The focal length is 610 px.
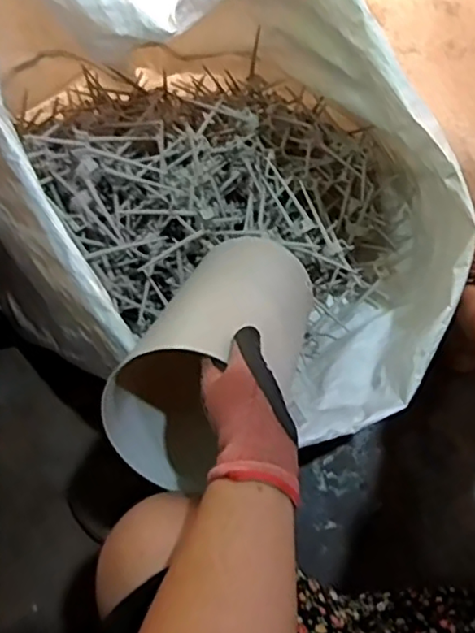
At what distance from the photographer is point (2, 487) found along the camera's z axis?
857 mm

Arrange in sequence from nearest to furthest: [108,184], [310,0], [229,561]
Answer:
1. [229,561]
2. [310,0]
3. [108,184]

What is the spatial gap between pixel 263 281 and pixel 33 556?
1.679 ft

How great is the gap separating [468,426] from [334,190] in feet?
1.463

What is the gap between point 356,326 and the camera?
3.039ft

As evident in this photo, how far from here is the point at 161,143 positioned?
945 mm

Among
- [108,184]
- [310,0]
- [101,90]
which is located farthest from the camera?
[101,90]

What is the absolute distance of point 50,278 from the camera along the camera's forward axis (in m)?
0.695

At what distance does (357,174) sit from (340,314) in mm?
238

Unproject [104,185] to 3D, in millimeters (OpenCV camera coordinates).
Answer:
(-202, -205, 948)

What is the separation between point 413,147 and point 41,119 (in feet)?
2.381

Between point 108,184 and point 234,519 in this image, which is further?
point 108,184

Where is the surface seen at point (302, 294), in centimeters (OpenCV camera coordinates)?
(7.8, -2.8, 70.7)

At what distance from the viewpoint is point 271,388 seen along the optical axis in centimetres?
46.1

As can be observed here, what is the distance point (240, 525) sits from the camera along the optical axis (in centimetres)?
40.1

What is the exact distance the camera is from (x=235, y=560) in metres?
0.386

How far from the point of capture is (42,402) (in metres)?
0.946

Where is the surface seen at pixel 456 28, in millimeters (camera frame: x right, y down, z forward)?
(559, -736, 1450)

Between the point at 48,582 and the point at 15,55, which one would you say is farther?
the point at 15,55

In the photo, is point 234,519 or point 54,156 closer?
point 234,519

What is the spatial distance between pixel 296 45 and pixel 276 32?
1.39 inches

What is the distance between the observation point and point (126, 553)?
0.465 meters

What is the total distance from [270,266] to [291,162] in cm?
39.8
